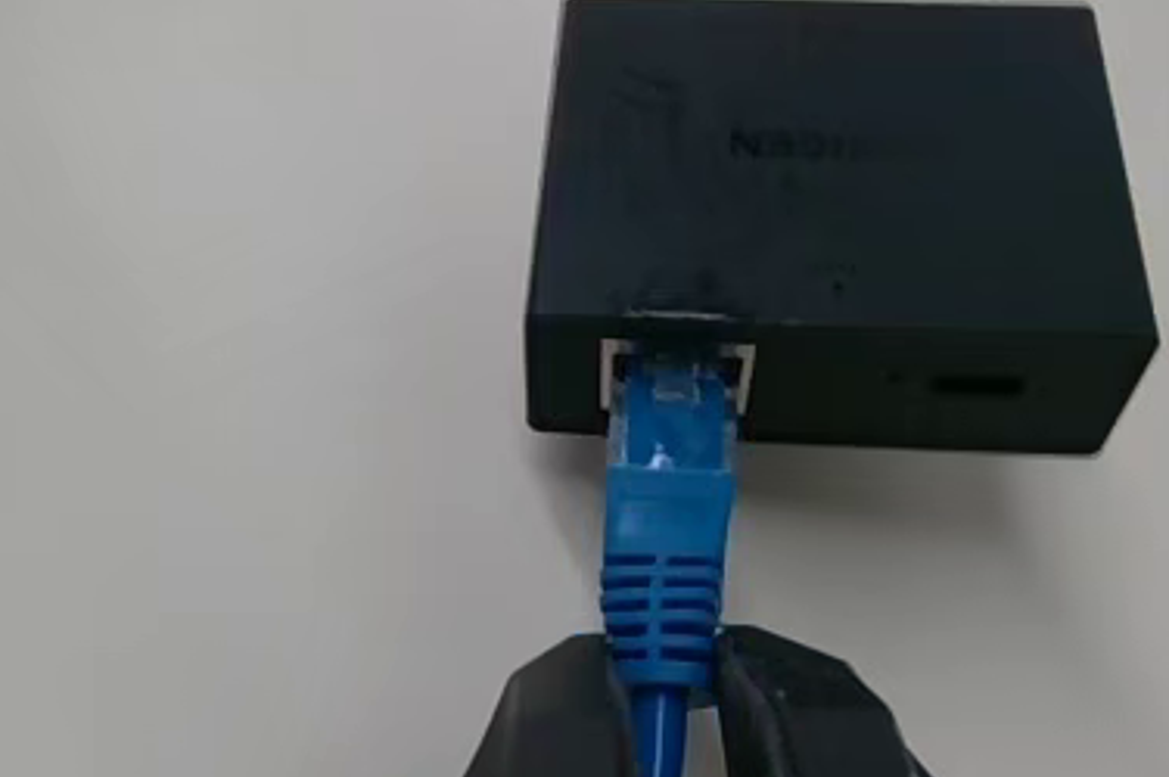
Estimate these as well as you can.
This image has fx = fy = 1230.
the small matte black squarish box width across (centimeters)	5.1
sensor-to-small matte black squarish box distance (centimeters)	10.3
